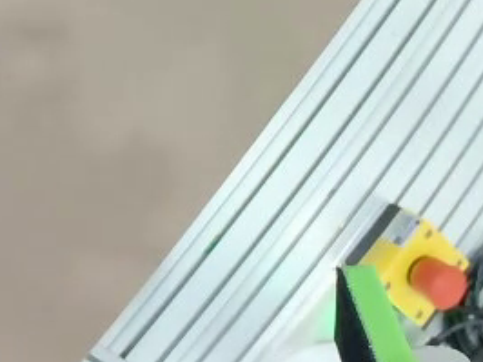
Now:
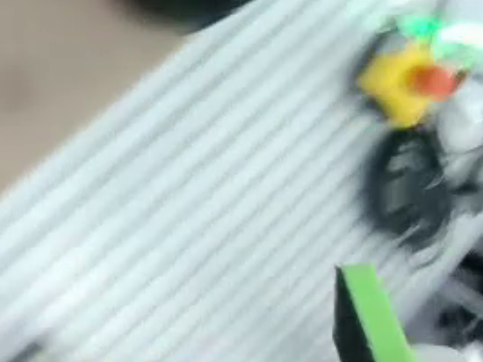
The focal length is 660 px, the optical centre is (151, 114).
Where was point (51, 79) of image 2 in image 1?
out of view
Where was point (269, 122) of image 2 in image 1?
out of view
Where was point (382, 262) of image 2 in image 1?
out of view
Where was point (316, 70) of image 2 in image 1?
out of view
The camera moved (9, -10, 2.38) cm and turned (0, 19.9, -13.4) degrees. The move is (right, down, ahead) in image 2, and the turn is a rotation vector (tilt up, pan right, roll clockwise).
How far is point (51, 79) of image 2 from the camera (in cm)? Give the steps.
In image 1: out of view, so can't triangulate
Depth by eye ≈ 40.7 cm
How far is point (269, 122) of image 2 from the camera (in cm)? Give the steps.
In image 1: out of view, so can't triangulate
Depth by eye ≈ 67.2 cm
